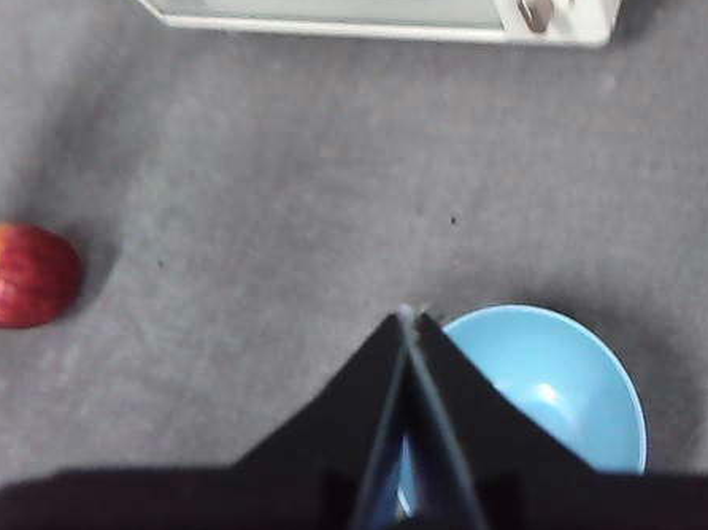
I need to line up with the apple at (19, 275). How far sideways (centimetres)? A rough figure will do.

26 centimetres to the left

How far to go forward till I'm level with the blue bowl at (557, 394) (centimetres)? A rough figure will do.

20 centimetres

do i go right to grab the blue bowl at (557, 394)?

yes

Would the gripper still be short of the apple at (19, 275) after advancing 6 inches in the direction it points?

yes

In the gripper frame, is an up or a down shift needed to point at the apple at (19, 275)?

down

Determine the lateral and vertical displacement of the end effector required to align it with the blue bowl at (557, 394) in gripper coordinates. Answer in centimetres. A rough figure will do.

8 centimetres to the right, 16 centimetres down

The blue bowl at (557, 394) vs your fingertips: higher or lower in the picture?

lower

